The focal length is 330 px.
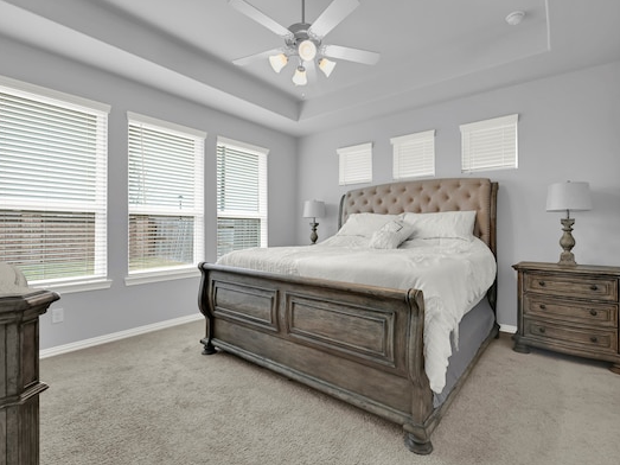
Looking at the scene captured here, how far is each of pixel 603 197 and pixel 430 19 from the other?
237cm

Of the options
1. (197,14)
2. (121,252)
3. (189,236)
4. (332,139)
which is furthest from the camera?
(332,139)

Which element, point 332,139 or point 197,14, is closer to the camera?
point 197,14

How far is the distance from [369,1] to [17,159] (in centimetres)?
332

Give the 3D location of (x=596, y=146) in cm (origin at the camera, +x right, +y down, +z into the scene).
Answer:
(281, -84, 309)

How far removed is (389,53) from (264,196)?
2718 mm

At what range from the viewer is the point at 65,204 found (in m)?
3.30

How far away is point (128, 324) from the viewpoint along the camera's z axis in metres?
3.71

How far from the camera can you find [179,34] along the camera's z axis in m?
3.36

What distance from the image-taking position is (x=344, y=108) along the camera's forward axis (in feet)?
14.4

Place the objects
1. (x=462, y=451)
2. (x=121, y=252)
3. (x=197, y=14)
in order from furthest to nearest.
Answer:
(x=121, y=252) > (x=197, y=14) > (x=462, y=451)

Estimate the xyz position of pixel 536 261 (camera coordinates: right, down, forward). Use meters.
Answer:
(2.38, 0.30, 3.36)

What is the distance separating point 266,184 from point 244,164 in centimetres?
48

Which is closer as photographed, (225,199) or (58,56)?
(58,56)

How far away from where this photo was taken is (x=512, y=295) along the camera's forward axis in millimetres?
3533

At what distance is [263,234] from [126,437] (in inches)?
141

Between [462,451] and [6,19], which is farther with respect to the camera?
[6,19]

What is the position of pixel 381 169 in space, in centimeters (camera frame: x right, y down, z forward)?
(102, -90, 466)

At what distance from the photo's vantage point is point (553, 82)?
10.9 feet

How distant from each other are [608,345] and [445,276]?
1.82 meters

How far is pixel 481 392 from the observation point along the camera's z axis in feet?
7.52

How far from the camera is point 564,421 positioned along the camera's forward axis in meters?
1.92

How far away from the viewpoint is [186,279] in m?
4.29
